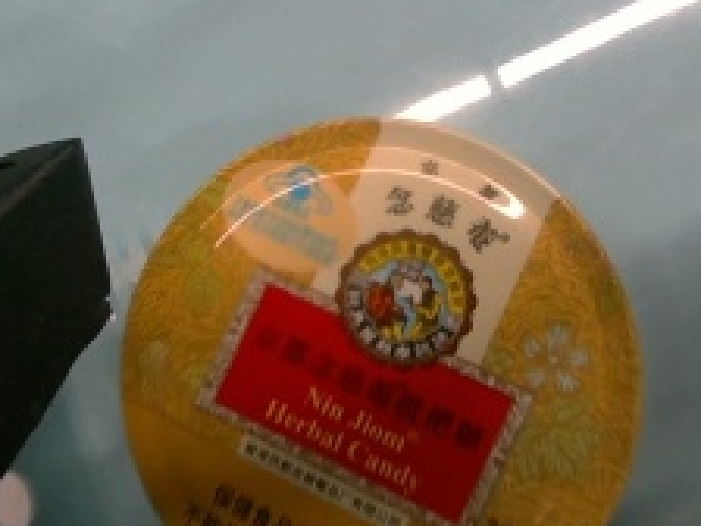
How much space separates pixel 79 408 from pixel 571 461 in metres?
0.083

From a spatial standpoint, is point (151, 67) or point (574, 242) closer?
point (574, 242)

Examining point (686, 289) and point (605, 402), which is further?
point (686, 289)

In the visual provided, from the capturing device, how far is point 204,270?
0.310 ft

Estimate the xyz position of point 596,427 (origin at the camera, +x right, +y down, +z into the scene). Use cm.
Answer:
(3.1, 2.1, 8.6)

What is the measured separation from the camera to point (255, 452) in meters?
0.093

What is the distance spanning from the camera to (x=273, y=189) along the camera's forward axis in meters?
0.093

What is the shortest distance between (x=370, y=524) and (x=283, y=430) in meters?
0.017

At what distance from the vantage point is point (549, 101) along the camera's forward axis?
0.369ft

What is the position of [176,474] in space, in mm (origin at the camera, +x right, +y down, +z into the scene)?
(-24, 29, 95)

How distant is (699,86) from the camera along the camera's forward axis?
0.109m

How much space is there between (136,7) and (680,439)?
0.395 ft

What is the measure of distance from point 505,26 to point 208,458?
84 mm

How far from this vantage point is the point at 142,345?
0.096 metres

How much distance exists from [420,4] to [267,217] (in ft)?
0.168

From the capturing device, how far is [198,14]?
0.123 metres

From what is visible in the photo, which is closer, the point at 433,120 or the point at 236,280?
the point at 236,280

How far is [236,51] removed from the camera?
12.2cm

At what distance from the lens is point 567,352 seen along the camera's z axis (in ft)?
0.285

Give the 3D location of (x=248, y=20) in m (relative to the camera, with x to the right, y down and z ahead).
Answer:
(-0.018, -0.044, 0.122)

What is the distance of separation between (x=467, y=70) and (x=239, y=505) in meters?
0.078
